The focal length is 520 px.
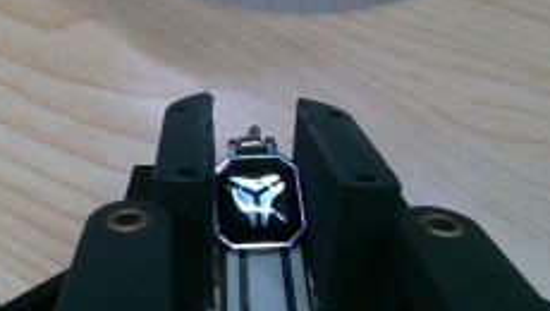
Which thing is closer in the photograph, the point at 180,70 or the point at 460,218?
the point at 460,218

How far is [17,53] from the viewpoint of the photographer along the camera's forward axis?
0.514 ft

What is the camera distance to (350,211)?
0.08m

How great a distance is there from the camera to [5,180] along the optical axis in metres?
0.14

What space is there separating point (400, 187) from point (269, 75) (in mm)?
87

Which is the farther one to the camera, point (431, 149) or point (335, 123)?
point (431, 149)

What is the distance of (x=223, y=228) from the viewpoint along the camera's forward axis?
91mm

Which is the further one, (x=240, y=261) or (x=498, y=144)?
(x=498, y=144)

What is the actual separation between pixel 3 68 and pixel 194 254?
11.3 cm

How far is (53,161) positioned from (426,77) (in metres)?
0.11

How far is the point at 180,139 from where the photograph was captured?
0.289 ft

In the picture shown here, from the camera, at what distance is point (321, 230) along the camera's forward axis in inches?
3.34

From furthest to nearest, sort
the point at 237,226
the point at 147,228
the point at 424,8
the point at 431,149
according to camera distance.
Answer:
the point at 424,8, the point at 431,149, the point at 237,226, the point at 147,228

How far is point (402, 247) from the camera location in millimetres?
71

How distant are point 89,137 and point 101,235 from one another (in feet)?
0.28

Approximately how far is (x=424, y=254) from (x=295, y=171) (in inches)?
1.40

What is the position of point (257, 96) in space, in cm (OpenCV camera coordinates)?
(-0.6, -1.7, 15.3)

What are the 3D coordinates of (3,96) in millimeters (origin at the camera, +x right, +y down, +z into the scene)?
(-83, -18, 150)

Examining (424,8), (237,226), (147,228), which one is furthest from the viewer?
(424,8)

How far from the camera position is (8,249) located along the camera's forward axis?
0.13 m

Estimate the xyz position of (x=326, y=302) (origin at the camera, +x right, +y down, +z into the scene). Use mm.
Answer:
(8, 22, 83)

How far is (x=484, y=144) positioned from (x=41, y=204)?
0.400ft

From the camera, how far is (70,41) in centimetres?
15.9
